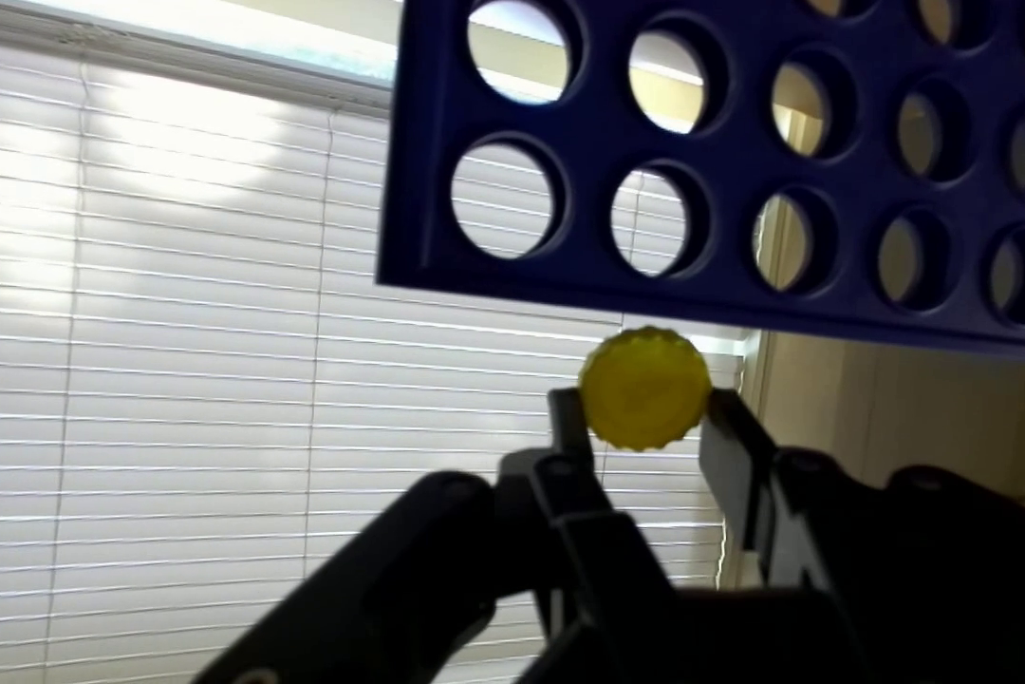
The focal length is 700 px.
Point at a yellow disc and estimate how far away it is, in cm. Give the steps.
Location: (645, 381)
Opposite edges: (581, 401), (708, 376)
Size in the image = √((708 − 581)² + (401 − 376)²) = 129 px
True size ≈ 3.0 cm
Distance from the camera = focal length × true size ÷ size in the image = 700 × 3.0 ÷ 129 = 16.3 cm
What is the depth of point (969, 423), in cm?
97.9
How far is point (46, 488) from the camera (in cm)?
58.8
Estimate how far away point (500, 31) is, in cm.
68.0
